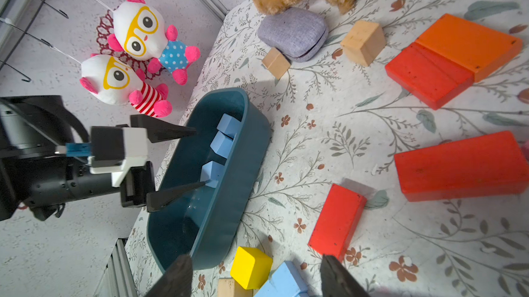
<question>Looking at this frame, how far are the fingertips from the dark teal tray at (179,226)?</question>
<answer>approx 11.9 in</answer>
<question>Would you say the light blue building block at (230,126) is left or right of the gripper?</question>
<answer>I'd say left.</answer>
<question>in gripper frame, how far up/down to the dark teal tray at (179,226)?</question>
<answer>It's 7.0 in down.</answer>
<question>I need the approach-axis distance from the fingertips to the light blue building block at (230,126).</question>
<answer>Looks like 10.0 in.</answer>
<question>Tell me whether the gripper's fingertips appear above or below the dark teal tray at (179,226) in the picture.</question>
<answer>The gripper's fingertips appear below the dark teal tray at (179,226) in the picture.</answer>
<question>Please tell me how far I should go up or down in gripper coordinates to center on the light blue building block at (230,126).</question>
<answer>The gripper should go 0.9 in down.</answer>
